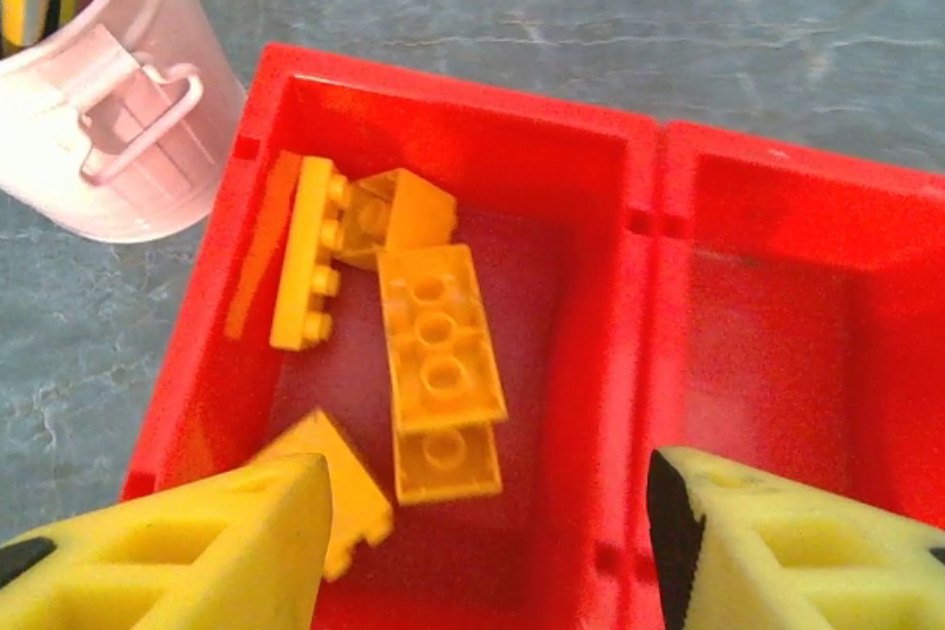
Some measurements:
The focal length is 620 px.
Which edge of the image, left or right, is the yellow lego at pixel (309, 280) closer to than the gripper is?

left

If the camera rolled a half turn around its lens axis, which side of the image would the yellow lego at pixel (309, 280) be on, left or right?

right

